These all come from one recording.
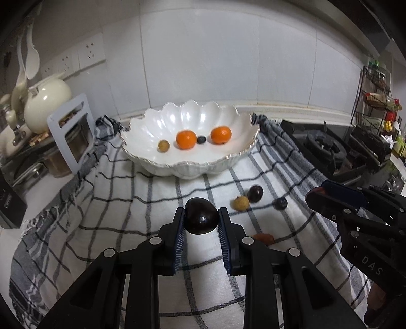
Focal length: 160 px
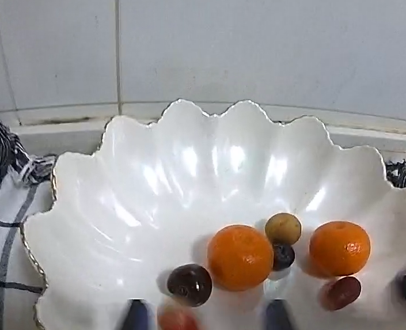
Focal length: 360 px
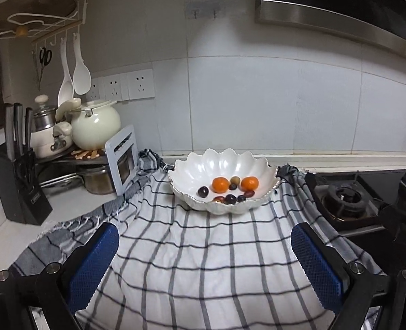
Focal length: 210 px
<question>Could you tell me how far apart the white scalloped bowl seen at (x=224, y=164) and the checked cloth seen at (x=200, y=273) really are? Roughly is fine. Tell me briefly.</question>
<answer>About 37 cm.</answer>
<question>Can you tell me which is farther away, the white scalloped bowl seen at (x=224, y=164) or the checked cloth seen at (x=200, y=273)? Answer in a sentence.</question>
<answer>My answer is the white scalloped bowl.</answer>
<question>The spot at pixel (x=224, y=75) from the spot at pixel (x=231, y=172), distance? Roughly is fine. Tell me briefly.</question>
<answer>Approximately 30 cm.</answer>
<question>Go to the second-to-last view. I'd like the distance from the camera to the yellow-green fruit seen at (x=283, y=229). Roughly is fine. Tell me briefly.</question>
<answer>Roughly 26 cm.</answer>
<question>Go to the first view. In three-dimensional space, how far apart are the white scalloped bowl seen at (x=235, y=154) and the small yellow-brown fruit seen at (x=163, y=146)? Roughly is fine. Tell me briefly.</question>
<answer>Just about 17 cm.</answer>
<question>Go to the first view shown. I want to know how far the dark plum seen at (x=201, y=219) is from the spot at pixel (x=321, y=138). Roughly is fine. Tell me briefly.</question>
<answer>Looks like 38 cm.</answer>
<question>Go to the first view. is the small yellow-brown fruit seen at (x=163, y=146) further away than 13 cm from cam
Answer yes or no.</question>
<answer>yes</answer>
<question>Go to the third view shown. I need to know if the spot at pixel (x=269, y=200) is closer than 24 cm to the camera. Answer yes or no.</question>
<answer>no</answer>
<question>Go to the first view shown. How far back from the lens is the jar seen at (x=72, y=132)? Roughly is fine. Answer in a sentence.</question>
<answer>Its depth is about 29 cm.</answer>
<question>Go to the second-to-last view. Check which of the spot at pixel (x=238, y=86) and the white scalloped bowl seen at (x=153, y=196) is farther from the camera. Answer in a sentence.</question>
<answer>That's the spot at pixel (x=238, y=86).</answer>
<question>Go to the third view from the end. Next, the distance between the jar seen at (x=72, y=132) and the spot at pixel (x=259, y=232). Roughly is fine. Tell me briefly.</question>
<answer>Around 46 cm.</answer>
